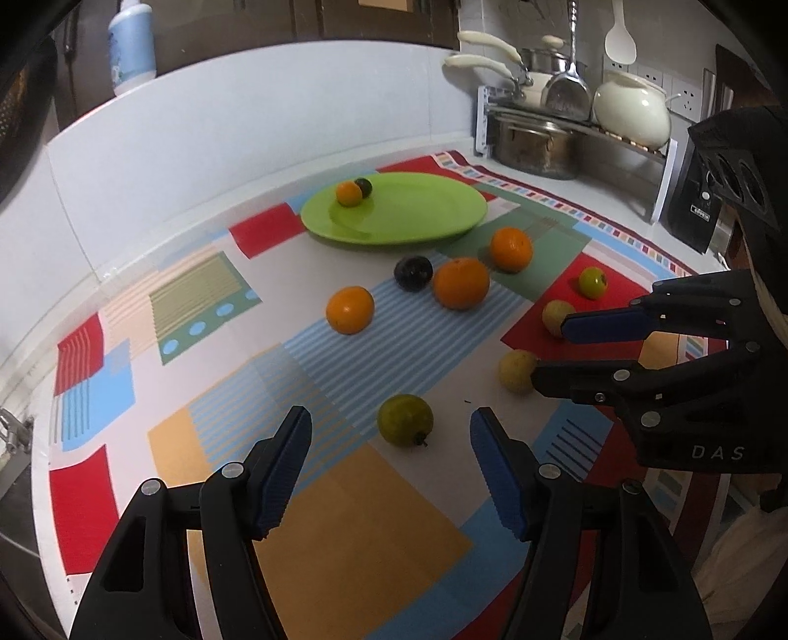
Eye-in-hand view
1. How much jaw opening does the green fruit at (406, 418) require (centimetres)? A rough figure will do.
The true width of the green fruit at (406, 418) is 3 centimeters.
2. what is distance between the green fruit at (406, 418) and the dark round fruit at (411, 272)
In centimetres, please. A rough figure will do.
A straight line from the green fruit at (406, 418) to the dark round fruit at (411, 272) would be 12 centimeters long.
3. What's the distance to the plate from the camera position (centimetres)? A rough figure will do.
Seen from the camera, the plate lies at a depth of 35 centimeters.
